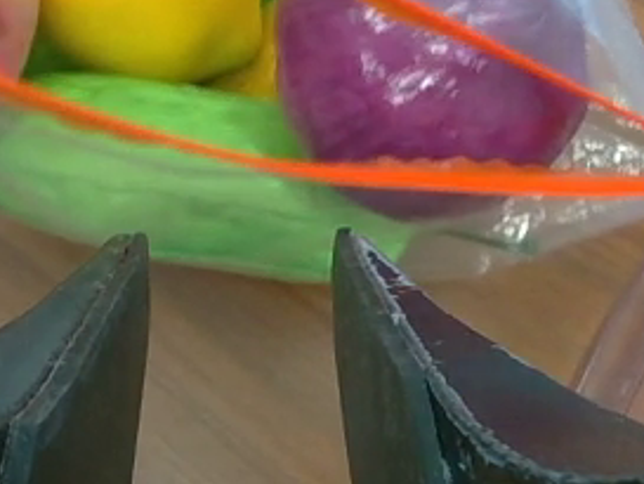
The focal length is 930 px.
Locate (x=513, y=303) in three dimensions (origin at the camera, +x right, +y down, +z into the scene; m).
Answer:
(0.069, 0.022, 0.351)

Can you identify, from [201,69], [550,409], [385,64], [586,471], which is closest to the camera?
[586,471]

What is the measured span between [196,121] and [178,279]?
143mm

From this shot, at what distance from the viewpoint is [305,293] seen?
1.143ft

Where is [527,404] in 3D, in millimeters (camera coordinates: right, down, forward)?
(18, 14, 83)

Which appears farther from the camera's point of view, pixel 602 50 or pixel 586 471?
pixel 602 50

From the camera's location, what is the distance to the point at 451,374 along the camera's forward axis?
0.091 meters

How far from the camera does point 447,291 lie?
0.351 meters

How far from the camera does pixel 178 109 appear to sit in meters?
0.213

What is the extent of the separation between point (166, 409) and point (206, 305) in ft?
0.131

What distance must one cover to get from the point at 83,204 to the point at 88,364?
12.7 cm

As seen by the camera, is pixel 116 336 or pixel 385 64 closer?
pixel 116 336

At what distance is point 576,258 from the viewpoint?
35.4 centimetres

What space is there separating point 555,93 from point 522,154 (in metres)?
0.015

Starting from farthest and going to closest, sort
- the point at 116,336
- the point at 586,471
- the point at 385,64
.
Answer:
the point at 385,64 > the point at 116,336 > the point at 586,471

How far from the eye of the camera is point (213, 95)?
219 mm

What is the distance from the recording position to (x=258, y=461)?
1.108ft

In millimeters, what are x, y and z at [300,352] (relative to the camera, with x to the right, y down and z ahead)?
(-8, 40, 345)

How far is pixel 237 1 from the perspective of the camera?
21.4cm

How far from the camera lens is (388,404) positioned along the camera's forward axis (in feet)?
0.312

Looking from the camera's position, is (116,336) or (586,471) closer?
(586,471)
